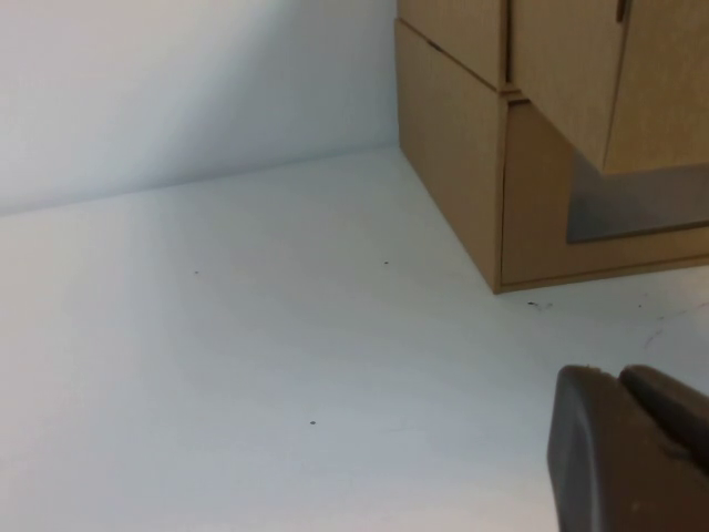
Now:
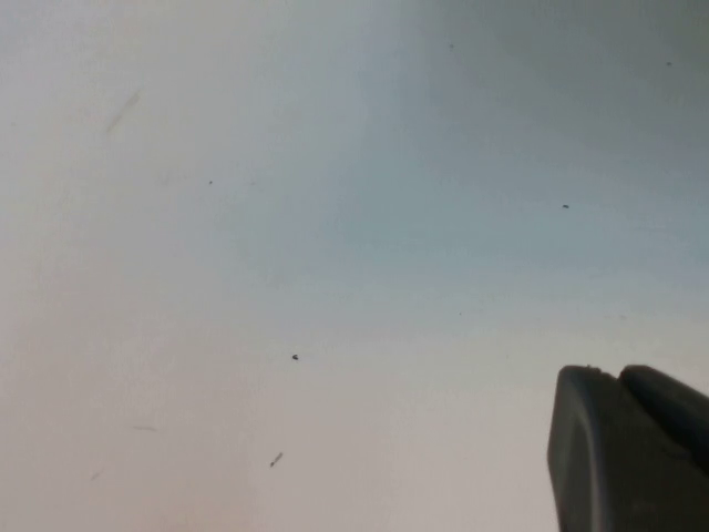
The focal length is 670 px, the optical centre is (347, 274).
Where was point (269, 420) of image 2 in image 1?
out of view
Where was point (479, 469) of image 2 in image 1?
out of view
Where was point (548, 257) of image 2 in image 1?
[280, 486]
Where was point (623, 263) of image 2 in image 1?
[346, 476]
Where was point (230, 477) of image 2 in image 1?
out of view
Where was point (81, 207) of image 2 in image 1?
out of view
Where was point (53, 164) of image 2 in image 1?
out of view
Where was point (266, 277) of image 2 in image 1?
out of view
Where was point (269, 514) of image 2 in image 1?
out of view
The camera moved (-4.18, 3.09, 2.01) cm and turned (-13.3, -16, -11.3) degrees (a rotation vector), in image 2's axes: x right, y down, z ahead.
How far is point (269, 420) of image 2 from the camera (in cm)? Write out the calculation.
In image 1: out of view, so can't triangulate
Depth by eye ≈ 27.0 cm
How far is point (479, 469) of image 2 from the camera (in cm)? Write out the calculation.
In image 1: out of view, so can't triangulate
Depth by eye ≈ 25.0 cm
